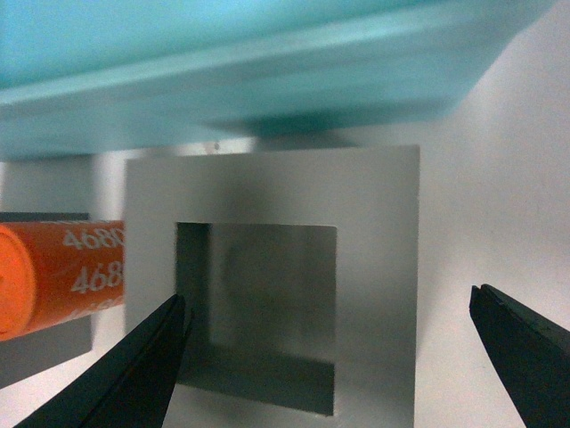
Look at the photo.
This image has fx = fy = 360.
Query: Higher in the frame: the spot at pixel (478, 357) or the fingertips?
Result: the fingertips
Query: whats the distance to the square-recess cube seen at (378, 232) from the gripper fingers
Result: approximately 2.6 cm
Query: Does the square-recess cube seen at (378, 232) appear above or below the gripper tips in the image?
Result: above
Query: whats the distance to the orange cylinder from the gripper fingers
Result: approximately 10.5 cm
